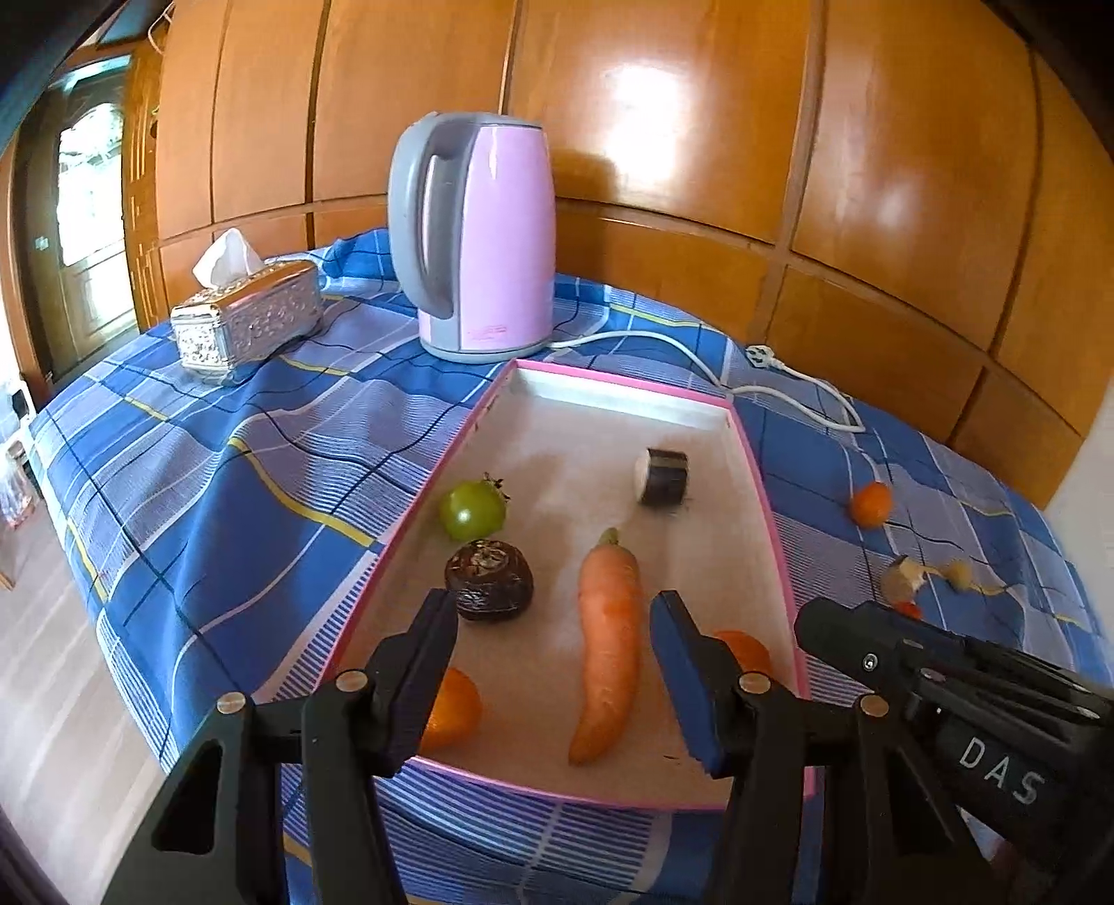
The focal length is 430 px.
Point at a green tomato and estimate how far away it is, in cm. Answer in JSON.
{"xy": [473, 510], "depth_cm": 20.4}
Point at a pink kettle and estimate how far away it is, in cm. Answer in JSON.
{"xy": [470, 190], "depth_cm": 28.9}
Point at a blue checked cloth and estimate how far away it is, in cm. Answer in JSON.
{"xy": [222, 523], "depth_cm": 18.5}
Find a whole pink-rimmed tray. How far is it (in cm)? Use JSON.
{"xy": [562, 435], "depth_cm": 30.8}
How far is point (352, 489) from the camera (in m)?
0.24
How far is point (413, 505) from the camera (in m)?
0.20
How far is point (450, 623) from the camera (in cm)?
10.5
